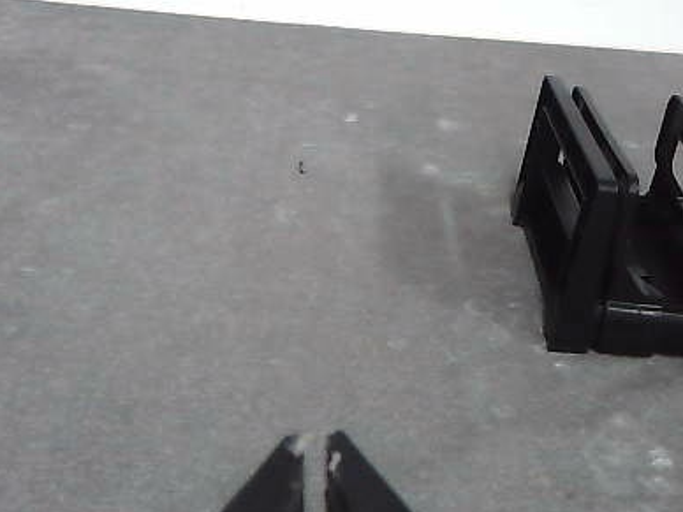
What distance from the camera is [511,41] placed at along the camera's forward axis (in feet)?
2.325

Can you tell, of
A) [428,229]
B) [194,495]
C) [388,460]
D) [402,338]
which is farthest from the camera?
[428,229]

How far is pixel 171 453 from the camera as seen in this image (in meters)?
0.270

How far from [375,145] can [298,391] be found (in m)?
0.237

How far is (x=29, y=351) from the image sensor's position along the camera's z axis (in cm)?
30.8

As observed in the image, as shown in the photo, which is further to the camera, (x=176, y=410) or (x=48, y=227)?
(x=48, y=227)

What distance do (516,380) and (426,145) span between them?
225mm

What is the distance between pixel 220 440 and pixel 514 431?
0.107m

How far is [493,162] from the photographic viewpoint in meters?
0.494

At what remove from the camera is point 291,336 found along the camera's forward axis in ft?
1.085

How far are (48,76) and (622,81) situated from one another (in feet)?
1.421

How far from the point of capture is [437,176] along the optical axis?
47.1 cm

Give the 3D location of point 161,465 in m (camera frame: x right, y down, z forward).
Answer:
(-0.060, 0.070, 0.265)

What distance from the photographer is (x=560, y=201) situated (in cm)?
36.2

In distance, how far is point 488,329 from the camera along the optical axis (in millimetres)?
347

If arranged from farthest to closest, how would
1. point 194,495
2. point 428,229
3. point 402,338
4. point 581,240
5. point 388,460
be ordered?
point 428,229 → point 402,338 → point 581,240 → point 388,460 → point 194,495

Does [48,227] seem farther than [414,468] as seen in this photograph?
Yes

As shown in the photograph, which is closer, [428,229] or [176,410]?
[176,410]

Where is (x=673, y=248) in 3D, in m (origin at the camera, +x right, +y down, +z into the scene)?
(0.161, -0.003, 0.394)

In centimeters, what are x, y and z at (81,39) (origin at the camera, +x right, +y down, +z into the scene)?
(-20.3, -16.9, 62.3)

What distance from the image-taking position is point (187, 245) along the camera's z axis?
38.4 cm

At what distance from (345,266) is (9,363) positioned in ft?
0.508

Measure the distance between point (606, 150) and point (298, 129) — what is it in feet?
0.766
